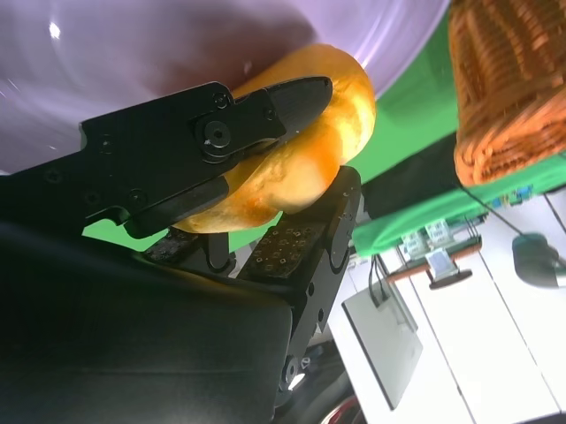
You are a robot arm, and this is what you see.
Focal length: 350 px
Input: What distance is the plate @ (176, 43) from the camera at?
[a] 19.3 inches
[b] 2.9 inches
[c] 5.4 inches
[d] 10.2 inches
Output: c
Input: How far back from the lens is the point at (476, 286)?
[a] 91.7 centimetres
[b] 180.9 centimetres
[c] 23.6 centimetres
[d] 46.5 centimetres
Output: b
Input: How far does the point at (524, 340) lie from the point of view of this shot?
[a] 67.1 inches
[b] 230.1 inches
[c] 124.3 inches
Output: a
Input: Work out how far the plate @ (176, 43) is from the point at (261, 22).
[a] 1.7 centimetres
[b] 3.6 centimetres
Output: b
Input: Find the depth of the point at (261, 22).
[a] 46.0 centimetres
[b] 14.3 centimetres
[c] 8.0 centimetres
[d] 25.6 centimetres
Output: b
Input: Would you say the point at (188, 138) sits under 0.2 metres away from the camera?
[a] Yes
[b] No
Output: a
